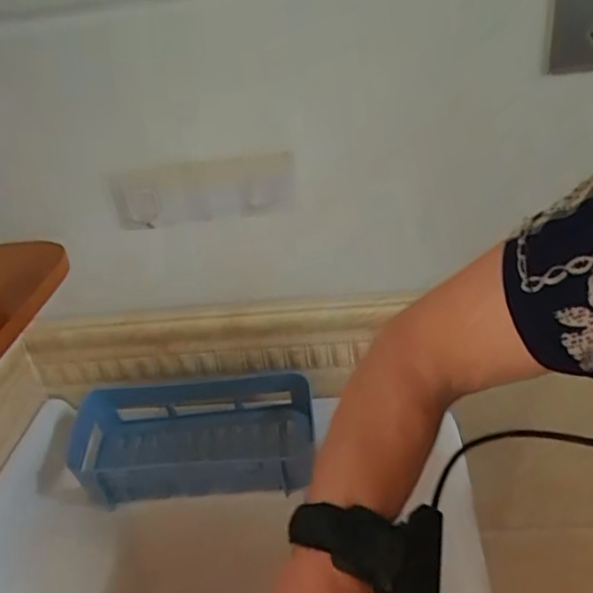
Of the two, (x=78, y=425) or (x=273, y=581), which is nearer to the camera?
(x=273, y=581)

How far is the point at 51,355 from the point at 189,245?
0.227m

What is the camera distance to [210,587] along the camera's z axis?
1.901 feet

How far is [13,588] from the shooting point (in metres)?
0.569

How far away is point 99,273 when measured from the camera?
713 mm

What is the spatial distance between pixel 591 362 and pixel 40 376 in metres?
0.648

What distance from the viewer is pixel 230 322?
0.679m

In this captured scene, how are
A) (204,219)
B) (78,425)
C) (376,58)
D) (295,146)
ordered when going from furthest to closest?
(78,425) → (204,219) → (295,146) → (376,58)

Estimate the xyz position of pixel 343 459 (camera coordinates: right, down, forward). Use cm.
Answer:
(3.0, 10.4, 37.1)

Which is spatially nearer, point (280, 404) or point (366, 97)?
point (366, 97)

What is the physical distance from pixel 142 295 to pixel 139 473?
0.800 feet

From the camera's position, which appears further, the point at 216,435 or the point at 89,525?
the point at 216,435

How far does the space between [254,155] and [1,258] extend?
0.983 ft

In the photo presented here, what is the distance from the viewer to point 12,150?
649 millimetres

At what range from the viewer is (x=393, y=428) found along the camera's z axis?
359mm

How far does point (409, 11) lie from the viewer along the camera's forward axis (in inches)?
18.86

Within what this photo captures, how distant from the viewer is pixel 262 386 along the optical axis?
677 millimetres

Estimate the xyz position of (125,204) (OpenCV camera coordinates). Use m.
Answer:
(-0.172, -0.093, 0.585)

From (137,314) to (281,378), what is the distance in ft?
0.604

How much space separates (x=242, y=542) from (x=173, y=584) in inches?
3.01

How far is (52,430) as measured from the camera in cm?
72.7

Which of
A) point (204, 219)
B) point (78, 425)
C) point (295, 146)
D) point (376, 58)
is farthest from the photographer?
point (78, 425)

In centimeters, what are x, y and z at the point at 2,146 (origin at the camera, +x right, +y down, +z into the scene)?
(-32.8, -16.7, 64.8)
